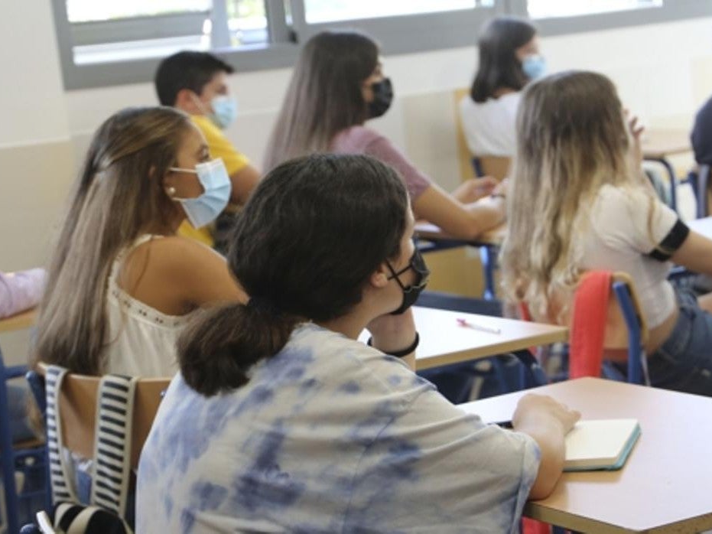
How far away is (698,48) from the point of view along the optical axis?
7.12m

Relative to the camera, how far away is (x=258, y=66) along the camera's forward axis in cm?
572

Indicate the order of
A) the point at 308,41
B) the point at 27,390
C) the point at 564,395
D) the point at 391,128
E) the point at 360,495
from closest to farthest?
the point at 360,495 < the point at 564,395 < the point at 27,390 < the point at 308,41 < the point at 391,128

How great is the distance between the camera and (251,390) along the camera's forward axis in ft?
5.68

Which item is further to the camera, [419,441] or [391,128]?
[391,128]

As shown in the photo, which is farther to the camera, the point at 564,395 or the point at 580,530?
the point at 564,395

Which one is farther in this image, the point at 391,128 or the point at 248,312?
the point at 391,128

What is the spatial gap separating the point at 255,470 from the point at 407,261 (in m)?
0.36

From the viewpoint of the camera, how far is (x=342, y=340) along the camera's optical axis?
5.76 ft

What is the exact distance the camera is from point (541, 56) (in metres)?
6.10

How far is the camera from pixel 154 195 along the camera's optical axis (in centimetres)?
277

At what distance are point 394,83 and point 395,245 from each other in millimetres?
4333

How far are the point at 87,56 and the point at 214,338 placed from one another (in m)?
3.97

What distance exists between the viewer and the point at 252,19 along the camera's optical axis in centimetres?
591

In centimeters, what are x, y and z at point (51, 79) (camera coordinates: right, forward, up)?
(-107, 496, 66)

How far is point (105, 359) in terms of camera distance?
2654mm

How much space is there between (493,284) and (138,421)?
308 cm

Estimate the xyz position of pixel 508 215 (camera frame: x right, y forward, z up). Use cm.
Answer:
(39, 356, 13)

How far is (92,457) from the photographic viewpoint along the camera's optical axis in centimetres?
252

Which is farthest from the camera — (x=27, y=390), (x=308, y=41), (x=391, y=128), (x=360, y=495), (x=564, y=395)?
(x=391, y=128)

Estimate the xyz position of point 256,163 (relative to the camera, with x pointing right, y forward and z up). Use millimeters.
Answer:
(-398, 5627, 415)

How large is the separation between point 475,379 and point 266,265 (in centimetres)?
298

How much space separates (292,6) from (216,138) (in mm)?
1688
